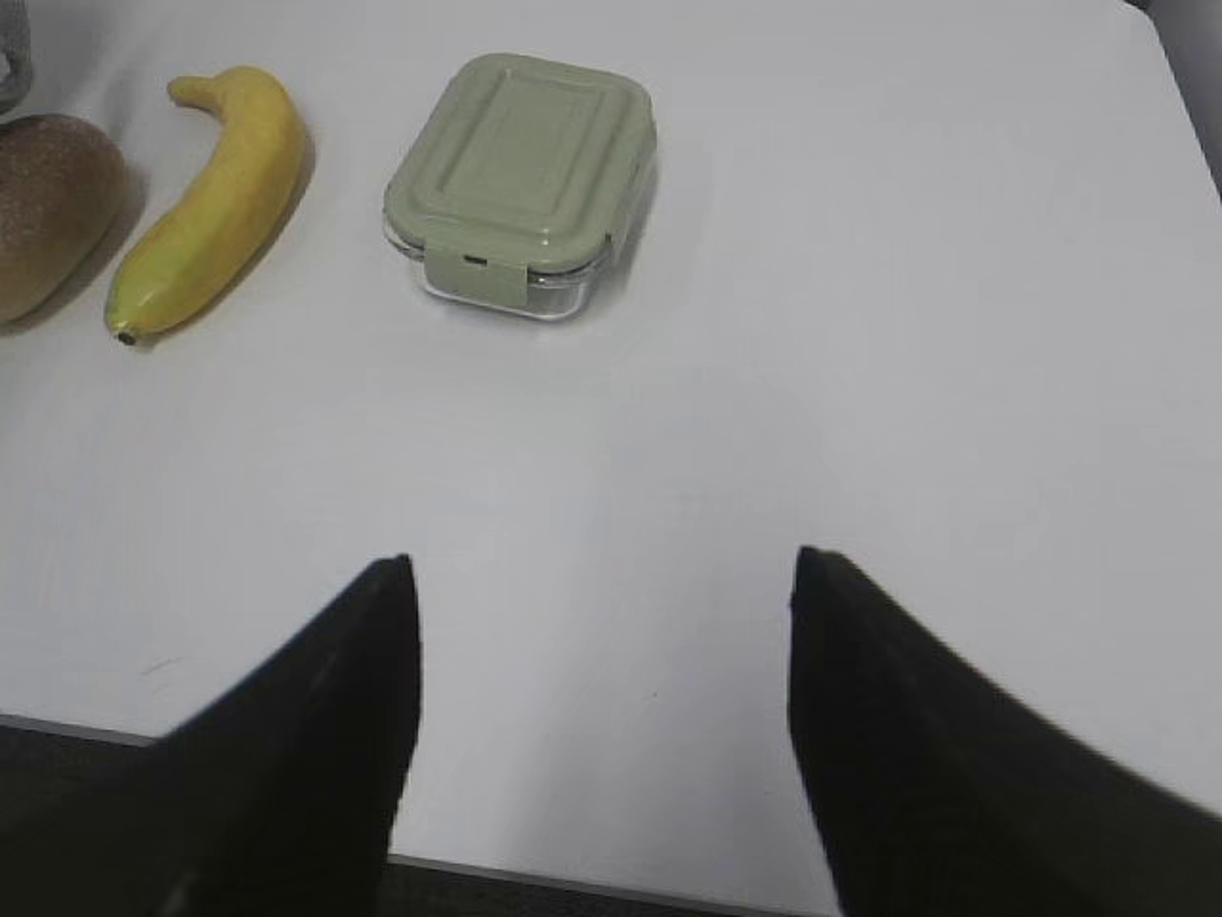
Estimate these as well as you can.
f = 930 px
Compared to 5cm, is the lunch box at (520, 180) wider?
Answer: Yep
what is distance of the lunch box at (520, 180) to the camera
Answer: 42.5cm
